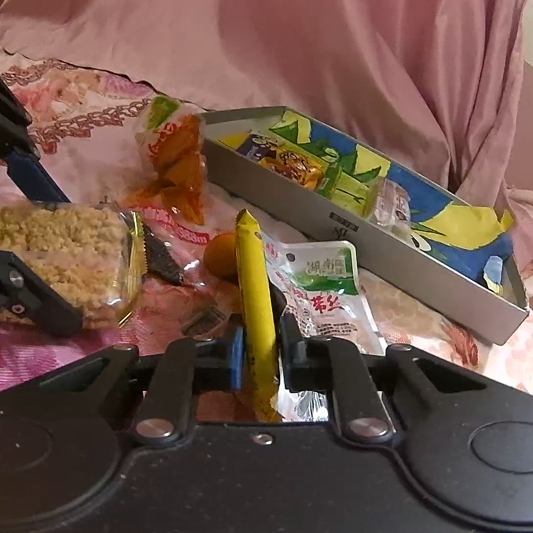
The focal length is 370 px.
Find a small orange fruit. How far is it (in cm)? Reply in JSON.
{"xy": [223, 255], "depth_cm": 21.6}
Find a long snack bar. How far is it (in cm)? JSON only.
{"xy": [256, 284], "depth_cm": 13.8}
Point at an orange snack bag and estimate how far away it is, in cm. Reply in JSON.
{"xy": [175, 162], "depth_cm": 26.3}
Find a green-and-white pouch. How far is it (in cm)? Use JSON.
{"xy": [317, 284], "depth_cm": 23.8}
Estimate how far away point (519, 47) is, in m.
0.386
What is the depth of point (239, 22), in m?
0.519
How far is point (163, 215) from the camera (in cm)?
23.5
